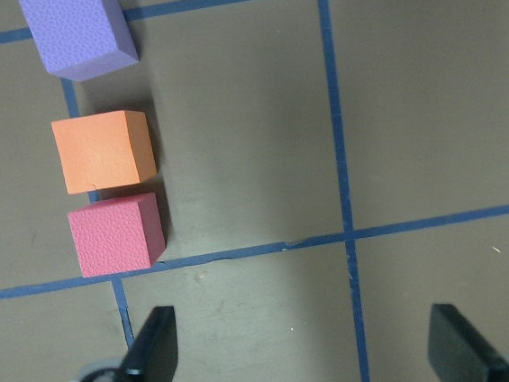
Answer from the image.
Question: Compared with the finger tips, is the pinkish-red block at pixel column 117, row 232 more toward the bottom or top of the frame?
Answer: top

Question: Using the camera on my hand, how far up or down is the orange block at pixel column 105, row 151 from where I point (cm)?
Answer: up 4.6

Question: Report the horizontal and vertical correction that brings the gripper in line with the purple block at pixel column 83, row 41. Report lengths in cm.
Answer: left 15.9, up 13.0

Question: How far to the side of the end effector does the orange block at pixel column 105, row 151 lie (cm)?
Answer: left 15.3

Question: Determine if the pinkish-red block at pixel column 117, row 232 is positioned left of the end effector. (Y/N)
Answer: Y

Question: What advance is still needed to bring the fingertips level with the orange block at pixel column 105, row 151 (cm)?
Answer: 19.7

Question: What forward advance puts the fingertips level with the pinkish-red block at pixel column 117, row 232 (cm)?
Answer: 19.4

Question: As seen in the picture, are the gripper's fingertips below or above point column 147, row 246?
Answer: below

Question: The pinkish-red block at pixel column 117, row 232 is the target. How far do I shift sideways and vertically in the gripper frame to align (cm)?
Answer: left 14.7, down 2.2

